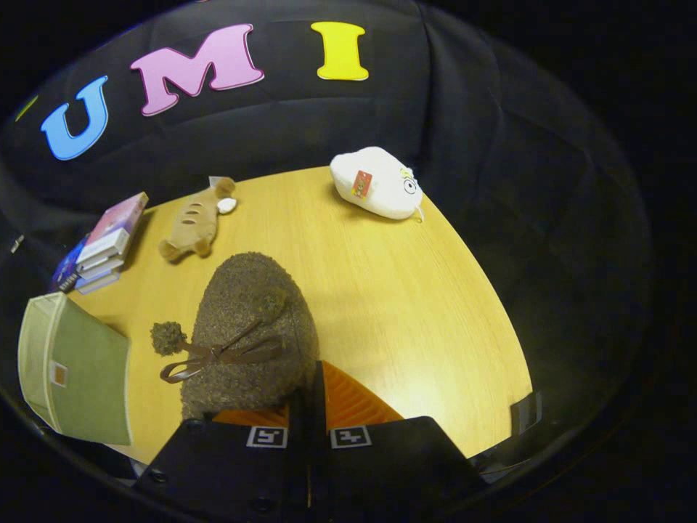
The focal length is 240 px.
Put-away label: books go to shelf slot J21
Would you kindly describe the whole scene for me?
A wide-angle view shows a light wooden surface with a fuzzy brown item tied with a bow, a tan plush toy, a white plush toy, some books and a green fabric container. Behind it, large colourful letters are attached to a black cloth backdrop. Part of a black gripper with orange fingers is visible at the bottom.
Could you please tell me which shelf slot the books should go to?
The books should go to shelf slot J21.
Compared with the thin brown ribbon bow at (218, 357), is the light wooden table at (393, 305) farther from the camera? Reply YES or NO.
YES.
dist the fuzzy brown slipper at (250, 334) to the white plush toy at (378, 183)?
~36.1 centimetres.
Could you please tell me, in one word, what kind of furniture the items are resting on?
Table.
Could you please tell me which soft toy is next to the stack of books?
The tan plush toy is next to the stack of books.
